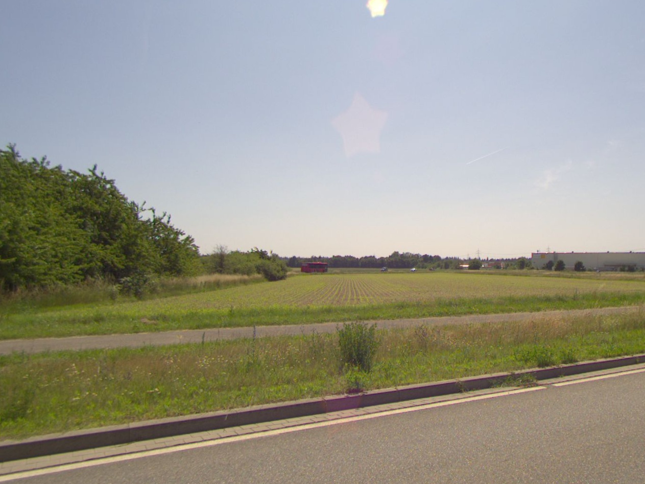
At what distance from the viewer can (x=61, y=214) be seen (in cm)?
3091

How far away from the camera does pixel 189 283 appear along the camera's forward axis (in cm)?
4004

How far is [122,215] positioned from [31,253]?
11.1 m

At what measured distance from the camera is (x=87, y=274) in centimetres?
2768

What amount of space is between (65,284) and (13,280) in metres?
3.58

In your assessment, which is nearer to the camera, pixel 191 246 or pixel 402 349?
pixel 402 349

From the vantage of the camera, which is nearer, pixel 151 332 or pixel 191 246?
pixel 151 332

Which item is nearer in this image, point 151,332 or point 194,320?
point 151,332

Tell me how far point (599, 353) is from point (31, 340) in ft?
38.9

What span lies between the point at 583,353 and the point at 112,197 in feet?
106

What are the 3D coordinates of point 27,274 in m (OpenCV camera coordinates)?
(-11.89, 1.30, 21.68)

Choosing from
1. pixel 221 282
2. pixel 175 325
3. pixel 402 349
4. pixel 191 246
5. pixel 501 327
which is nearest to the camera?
pixel 402 349

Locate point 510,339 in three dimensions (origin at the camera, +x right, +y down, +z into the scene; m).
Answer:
(3.76, 1.87, 9.68)

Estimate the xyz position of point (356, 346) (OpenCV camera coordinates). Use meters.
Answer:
(0.51, 1.50, 7.45)

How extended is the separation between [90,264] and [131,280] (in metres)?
4.16

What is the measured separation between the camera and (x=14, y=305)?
62.1 ft

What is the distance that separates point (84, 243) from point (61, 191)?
12.2 ft

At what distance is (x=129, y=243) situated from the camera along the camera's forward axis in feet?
102

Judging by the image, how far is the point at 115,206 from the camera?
32393 mm

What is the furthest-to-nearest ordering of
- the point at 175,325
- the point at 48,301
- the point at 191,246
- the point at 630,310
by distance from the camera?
the point at 191,246 → the point at 48,301 → the point at 175,325 → the point at 630,310

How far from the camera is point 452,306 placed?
1755cm

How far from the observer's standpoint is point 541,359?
24.7ft

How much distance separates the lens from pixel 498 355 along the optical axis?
26.5 ft
